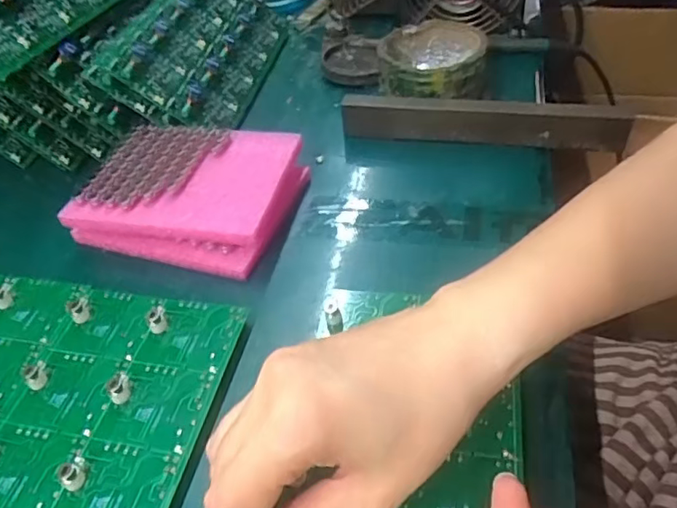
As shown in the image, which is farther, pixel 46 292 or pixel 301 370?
pixel 46 292

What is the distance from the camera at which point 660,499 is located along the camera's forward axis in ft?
1.050

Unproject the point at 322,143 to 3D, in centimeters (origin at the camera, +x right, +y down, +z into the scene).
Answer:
(-1.3, -9.0, 45.5)

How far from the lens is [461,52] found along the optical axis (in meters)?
0.506

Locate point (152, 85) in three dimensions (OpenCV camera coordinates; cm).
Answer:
(-14.8, -13.4, 44.1)

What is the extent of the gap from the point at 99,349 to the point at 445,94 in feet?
1.054

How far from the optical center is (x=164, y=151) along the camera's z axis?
0.410 metres

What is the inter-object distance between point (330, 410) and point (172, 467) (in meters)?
0.118

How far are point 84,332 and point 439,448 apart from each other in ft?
0.747

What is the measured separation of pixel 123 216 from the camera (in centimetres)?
36.6

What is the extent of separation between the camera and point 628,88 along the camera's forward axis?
111.5 cm

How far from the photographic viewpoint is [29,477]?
268 mm

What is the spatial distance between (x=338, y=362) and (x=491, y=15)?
0.452 meters

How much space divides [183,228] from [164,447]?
140mm

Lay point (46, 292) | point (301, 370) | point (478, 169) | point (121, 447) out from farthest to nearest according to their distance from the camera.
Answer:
point (478, 169), point (46, 292), point (121, 447), point (301, 370)

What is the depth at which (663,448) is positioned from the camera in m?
0.361

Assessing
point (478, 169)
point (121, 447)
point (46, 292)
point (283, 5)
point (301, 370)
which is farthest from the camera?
point (283, 5)

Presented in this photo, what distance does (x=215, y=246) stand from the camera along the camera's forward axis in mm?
362

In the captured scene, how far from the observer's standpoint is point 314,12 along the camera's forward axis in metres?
0.629

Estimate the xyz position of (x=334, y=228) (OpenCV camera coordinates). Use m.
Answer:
(-0.003, -0.018, 0.387)

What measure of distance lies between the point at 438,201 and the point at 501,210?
4.4 centimetres

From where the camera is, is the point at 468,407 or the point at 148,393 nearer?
the point at 468,407

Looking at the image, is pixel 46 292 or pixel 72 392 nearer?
pixel 72 392
